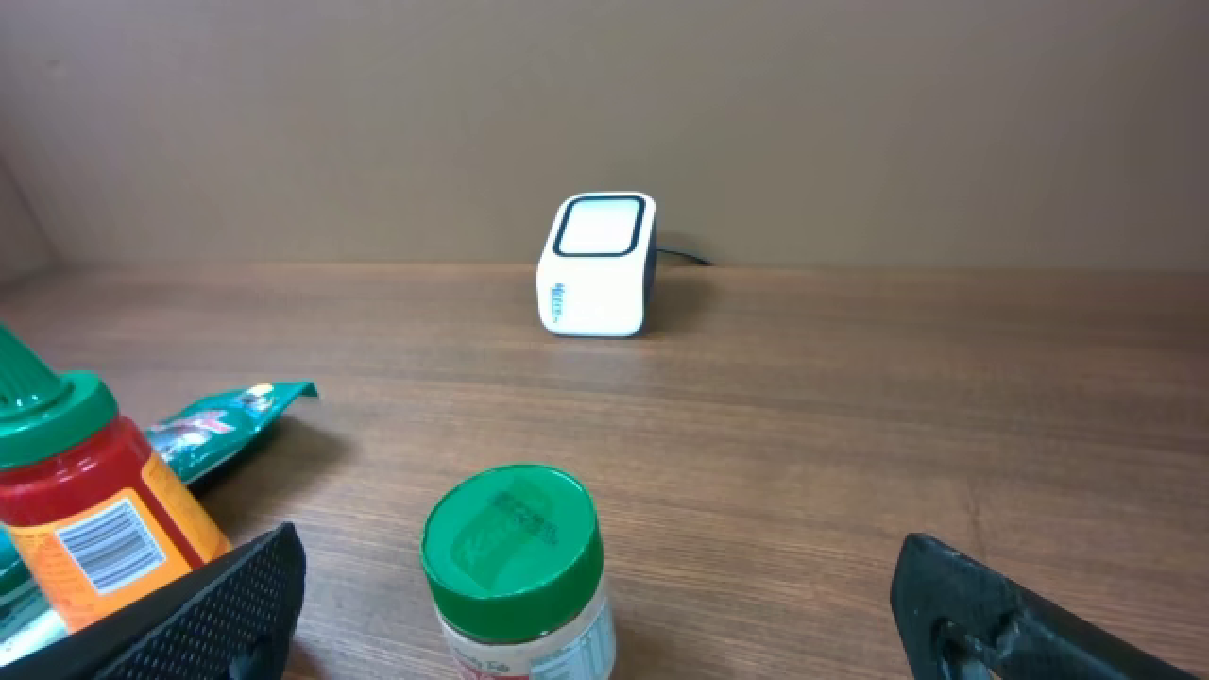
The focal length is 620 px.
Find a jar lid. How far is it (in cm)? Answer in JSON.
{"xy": [510, 544], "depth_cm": 21.6}
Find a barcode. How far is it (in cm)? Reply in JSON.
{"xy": [110, 546], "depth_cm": 25.1}
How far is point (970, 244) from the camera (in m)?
0.556
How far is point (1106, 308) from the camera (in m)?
0.481
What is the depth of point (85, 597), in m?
0.254
